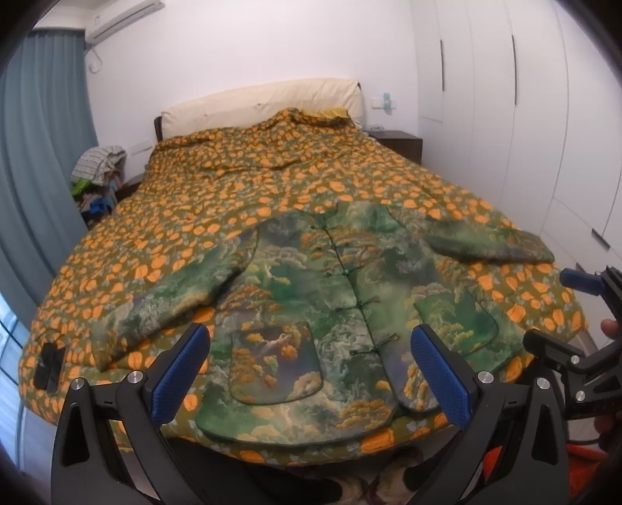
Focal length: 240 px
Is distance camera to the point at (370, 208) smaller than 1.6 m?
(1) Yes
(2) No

1

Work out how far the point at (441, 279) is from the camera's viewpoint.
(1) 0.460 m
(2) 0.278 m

1

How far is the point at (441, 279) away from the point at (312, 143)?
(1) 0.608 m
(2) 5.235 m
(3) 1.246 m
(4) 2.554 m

3

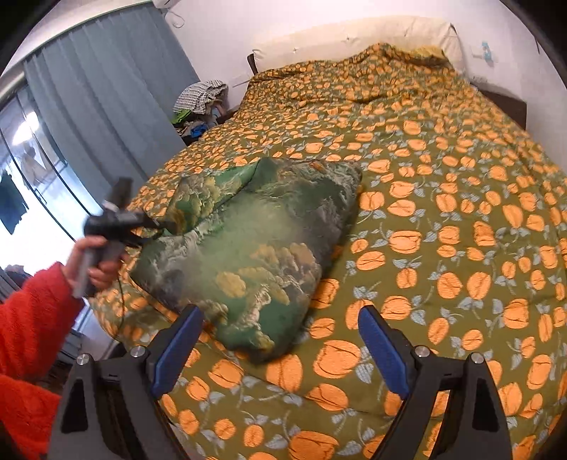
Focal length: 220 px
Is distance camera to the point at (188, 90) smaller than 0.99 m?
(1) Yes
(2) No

2

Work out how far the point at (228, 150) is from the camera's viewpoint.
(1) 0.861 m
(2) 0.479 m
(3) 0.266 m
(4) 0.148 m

1

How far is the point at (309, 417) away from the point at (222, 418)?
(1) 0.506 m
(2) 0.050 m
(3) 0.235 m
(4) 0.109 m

4

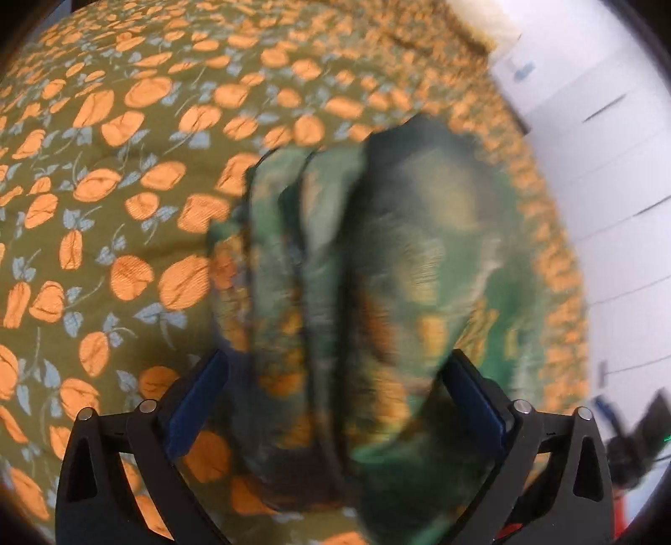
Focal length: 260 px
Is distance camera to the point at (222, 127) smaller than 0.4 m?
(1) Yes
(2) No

1

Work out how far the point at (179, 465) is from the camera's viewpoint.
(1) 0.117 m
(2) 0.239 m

1

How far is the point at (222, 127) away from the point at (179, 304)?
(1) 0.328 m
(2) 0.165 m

2

